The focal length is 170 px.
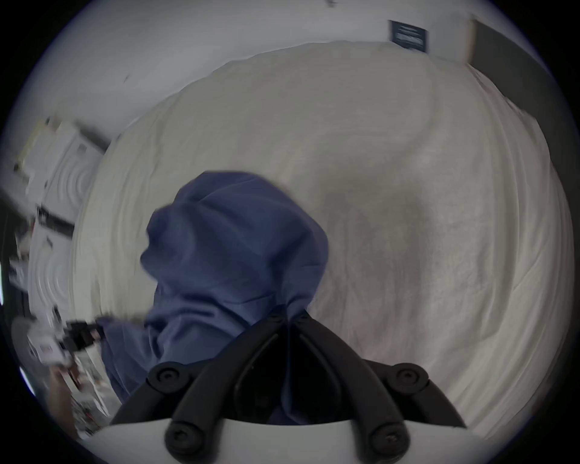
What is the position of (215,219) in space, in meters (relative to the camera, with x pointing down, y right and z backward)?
(-0.011, -0.065, -0.141)

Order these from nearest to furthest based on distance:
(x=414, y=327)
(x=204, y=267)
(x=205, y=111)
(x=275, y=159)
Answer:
(x=414, y=327) → (x=204, y=267) → (x=275, y=159) → (x=205, y=111)

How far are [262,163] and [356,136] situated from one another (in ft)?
0.327

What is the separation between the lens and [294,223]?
4.97 inches

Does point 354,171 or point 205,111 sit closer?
point 354,171

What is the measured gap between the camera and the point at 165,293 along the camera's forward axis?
0.137 metres

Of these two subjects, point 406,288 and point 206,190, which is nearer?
point 406,288

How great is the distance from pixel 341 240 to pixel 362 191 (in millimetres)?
44

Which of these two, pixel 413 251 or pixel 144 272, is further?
pixel 144 272

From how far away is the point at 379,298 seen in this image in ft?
0.344

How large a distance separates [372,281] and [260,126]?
203mm

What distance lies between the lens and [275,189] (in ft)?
0.473

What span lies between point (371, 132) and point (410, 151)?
4.5 centimetres

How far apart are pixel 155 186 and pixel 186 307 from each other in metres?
0.195

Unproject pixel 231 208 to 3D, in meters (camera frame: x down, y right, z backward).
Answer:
(-0.020, -0.050, -0.141)

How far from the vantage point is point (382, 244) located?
0.375 feet

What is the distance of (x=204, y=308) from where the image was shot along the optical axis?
0.414 feet

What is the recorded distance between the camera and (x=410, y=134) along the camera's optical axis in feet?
0.436

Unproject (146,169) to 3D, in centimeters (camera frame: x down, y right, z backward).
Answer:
(-11.9, -27.4, -23.7)

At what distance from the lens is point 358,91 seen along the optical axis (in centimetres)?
17.1

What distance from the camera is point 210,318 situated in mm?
124

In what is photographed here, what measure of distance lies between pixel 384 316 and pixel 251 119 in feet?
0.846

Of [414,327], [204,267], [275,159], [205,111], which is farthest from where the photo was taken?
[205,111]
